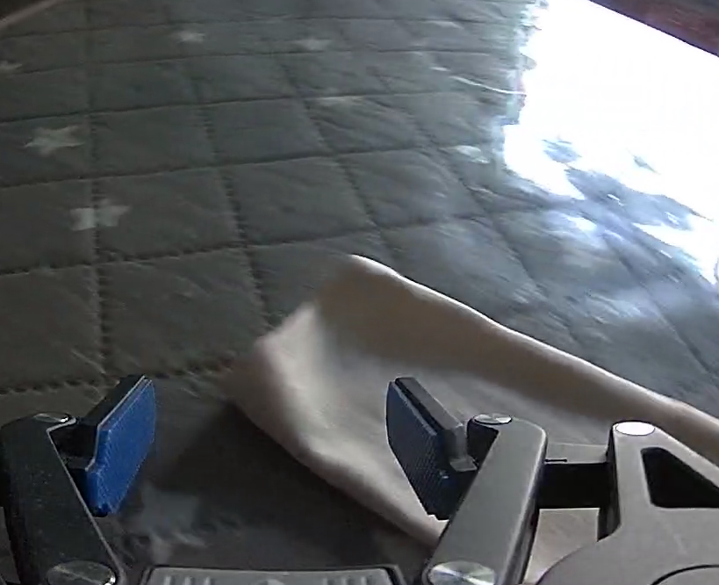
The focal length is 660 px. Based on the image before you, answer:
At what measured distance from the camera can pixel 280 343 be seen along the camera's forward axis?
0.187 m

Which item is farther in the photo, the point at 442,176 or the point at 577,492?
the point at 442,176

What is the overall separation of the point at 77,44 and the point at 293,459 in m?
0.284

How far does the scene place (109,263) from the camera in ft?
0.718

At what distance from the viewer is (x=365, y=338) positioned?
0.689 feet

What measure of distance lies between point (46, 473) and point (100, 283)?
0.144 meters

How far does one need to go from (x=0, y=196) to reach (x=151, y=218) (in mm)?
65

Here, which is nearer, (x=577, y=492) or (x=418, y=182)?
(x=577, y=492)

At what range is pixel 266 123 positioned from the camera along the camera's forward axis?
30.3cm

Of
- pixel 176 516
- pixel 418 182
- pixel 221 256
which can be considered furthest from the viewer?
pixel 418 182

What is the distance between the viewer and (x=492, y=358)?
0.213m

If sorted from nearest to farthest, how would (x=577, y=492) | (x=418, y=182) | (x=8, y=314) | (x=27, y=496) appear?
1. (x=27, y=496)
2. (x=577, y=492)
3. (x=8, y=314)
4. (x=418, y=182)

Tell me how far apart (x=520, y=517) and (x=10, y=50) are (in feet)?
1.205

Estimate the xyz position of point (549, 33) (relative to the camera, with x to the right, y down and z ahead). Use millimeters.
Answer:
(158, -203, 481)

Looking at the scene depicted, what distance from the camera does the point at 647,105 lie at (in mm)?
420

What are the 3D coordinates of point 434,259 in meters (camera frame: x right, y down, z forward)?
(0.029, -0.012, 0.253)

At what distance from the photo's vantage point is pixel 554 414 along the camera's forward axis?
0.680 feet

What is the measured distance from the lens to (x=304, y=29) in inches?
15.54

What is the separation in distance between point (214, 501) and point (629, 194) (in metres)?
0.262

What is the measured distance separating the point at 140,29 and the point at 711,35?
1.722 meters

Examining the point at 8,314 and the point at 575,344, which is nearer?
the point at 8,314

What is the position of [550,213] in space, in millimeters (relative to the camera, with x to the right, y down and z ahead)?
(89, -35, 294)

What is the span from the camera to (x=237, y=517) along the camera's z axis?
0.163 m
